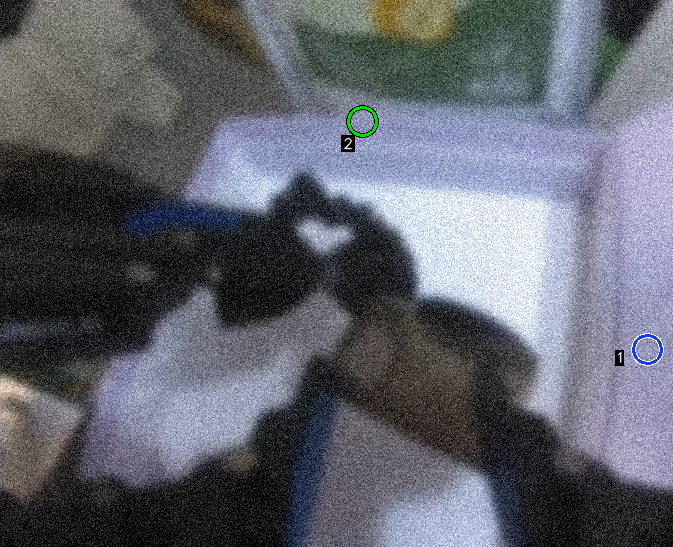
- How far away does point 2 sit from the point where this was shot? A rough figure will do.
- 24 centimeters
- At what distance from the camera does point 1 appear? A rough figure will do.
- 13 centimeters
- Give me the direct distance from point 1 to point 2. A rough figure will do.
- 18 centimeters
